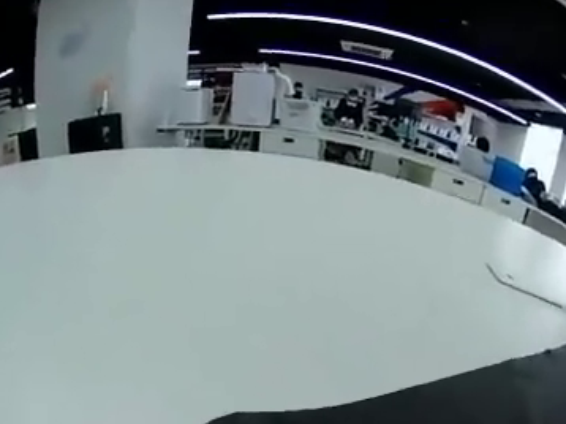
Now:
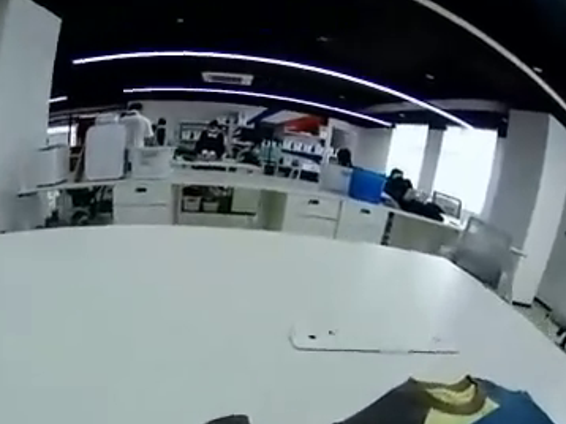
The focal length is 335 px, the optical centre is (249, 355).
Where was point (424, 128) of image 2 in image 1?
[558, 133]
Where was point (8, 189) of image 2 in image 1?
[146, 125]
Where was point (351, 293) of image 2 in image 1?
[524, 256]
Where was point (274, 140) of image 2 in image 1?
[412, 118]
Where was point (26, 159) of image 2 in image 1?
[165, 98]
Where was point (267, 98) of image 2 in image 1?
[405, 76]
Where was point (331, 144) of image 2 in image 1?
[469, 131]
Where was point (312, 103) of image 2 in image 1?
[449, 87]
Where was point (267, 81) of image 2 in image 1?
[406, 58]
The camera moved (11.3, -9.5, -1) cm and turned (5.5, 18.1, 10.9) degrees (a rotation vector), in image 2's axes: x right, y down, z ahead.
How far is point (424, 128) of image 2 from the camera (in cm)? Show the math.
Same point in image 1: (558, 133)
Lens distortion: too large to triangulate
Estimated depth ≈ 443.7 cm
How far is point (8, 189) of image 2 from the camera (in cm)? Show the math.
Same point in image 1: (146, 125)
Lens distortion: too large to triangulate
Estimated depth ≈ 188.2 cm
